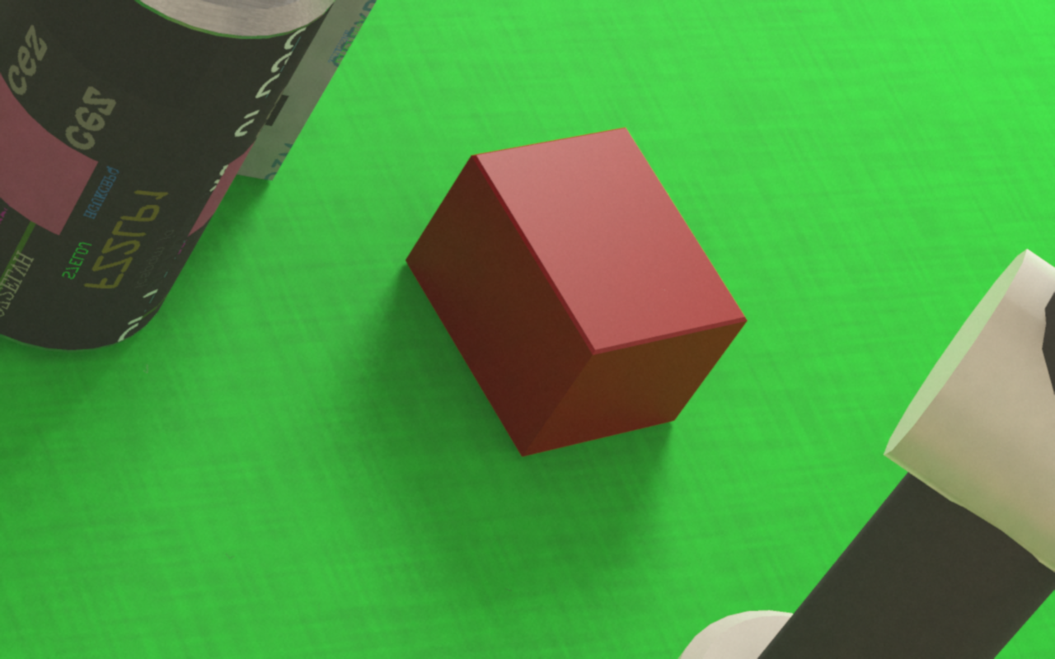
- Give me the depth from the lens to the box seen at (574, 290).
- 1016 mm.
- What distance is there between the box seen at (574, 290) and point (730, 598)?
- 86 mm.
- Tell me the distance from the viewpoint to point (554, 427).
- 1030 mm.
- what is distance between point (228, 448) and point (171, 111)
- 104 mm.
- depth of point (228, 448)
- 999 mm.
